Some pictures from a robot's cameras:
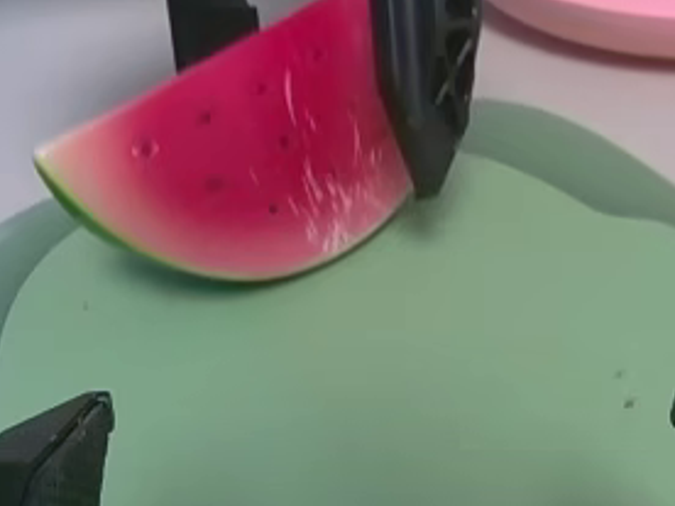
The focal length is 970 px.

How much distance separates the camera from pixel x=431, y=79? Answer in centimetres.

Depth: 24.5 cm.

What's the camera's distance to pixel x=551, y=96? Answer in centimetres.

It's roughly 33.6 cm from the lens.

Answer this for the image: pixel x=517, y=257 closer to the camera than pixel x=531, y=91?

yes

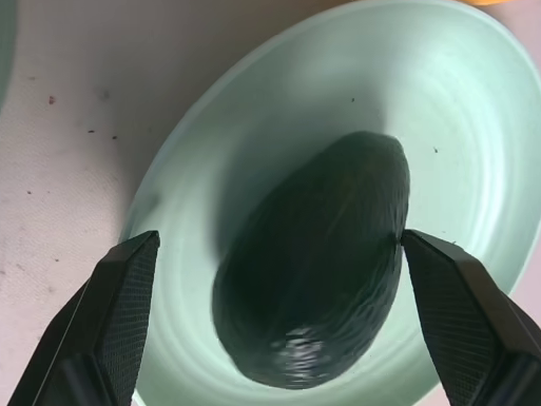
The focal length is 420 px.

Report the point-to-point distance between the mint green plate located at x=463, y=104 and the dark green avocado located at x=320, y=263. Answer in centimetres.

My estimate is 10.6 cm.

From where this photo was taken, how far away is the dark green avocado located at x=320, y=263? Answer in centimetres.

11.8 cm or so.

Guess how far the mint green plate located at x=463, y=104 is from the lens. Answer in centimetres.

17.7 cm from the camera.

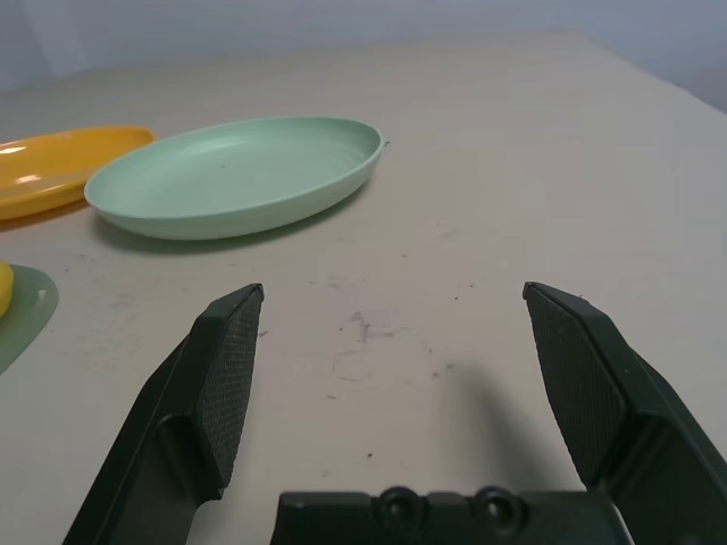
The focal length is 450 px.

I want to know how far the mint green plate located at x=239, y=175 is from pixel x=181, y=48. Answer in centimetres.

70.7 cm or so.

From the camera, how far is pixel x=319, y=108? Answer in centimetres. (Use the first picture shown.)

Approximately 26.4 cm.

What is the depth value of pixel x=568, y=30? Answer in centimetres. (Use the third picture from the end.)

Depth: 35.8 cm.

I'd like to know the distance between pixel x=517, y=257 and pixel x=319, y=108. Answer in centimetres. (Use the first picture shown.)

My estimate is 6.7 cm.

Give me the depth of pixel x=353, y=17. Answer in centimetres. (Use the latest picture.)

About 83.0 cm.

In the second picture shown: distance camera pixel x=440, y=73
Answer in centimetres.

16.3 cm.

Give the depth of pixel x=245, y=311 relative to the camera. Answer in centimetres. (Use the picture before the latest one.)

12.5 cm or so.

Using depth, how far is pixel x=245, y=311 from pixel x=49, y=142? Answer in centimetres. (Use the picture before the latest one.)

Approximately 7.9 cm.

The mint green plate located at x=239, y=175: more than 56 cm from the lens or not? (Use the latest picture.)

no

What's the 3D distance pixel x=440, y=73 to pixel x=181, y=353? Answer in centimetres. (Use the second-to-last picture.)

Straight line: 14.8 cm.

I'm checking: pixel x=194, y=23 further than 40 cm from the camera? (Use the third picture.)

yes

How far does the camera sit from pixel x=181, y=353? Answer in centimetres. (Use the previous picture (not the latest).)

16.2 cm or so.

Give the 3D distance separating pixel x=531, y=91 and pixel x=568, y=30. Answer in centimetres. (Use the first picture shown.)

They're about 3.5 cm apart.

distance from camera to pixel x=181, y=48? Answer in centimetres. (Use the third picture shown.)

I'd estimate 86.7 cm.

